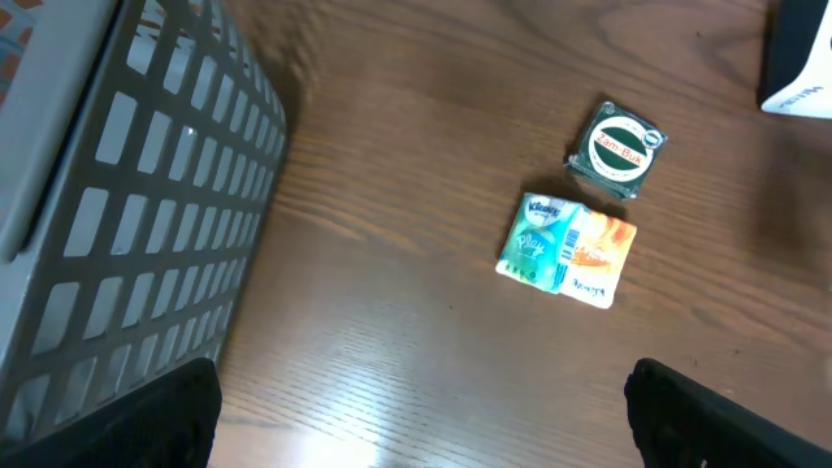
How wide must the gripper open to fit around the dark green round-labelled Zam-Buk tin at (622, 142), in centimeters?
6
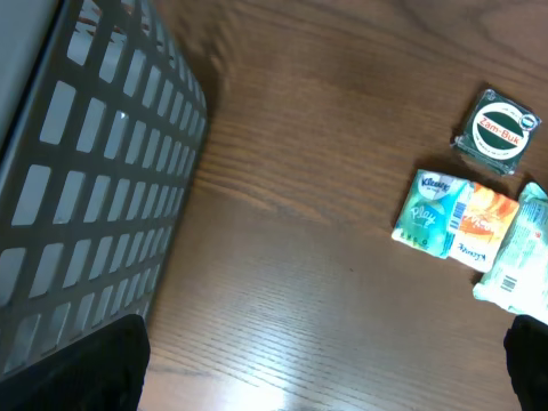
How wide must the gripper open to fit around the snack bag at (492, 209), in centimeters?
4
